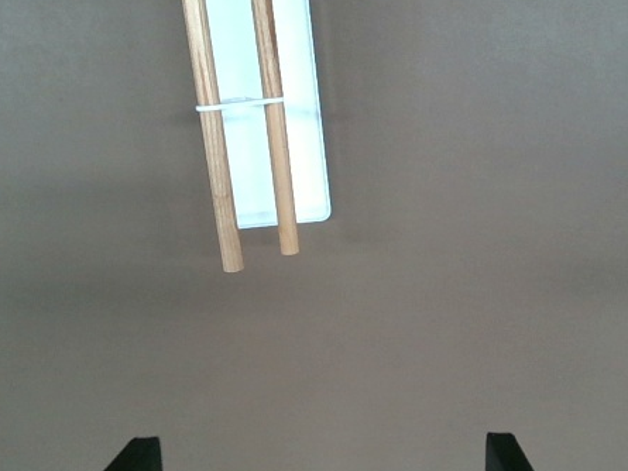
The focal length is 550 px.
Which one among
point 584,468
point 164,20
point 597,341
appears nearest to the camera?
point 164,20

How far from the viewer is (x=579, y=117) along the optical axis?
0.498 m

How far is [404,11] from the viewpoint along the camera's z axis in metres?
0.481

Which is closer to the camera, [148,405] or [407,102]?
[407,102]

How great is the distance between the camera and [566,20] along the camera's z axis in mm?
476

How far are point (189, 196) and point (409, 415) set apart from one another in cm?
32.7

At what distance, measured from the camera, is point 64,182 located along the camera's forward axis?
1.751 feet

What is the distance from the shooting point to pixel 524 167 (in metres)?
0.513

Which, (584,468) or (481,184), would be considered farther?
(584,468)

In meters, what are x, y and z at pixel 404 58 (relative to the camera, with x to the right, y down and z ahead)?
(0.082, -0.160, 0.491)

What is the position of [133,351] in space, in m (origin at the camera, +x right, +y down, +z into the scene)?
(-0.185, 0.120, 0.579)

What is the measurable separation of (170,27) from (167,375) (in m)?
0.344

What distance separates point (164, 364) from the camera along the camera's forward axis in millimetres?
581

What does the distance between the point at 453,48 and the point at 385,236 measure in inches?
7.31

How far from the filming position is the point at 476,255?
53.8cm

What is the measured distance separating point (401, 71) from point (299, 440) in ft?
1.319

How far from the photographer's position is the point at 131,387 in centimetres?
58.9

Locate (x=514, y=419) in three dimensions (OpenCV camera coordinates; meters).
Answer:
(0.222, 0.205, 0.587)

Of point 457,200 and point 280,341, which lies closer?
point 457,200

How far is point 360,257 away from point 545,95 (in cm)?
23.4

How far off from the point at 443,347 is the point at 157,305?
297 millimetres

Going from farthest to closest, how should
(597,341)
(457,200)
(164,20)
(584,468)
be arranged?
(584,468) > (597,341) > (457,200) > (164,20)

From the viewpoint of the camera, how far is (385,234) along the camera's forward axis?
53.6 cm
